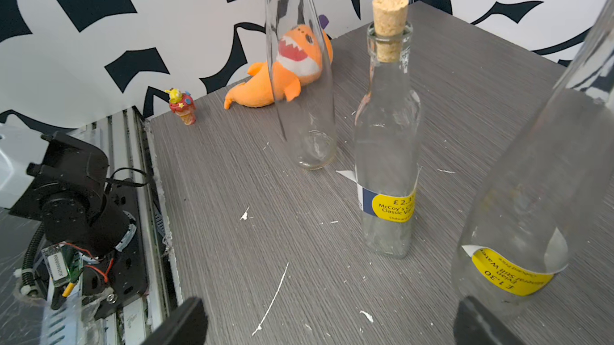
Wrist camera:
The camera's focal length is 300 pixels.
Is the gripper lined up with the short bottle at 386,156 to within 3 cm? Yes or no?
no
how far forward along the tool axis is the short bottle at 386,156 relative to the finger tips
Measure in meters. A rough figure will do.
0.15
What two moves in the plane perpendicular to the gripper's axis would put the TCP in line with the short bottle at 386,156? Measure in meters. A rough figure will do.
right 0.04, then down 0.03
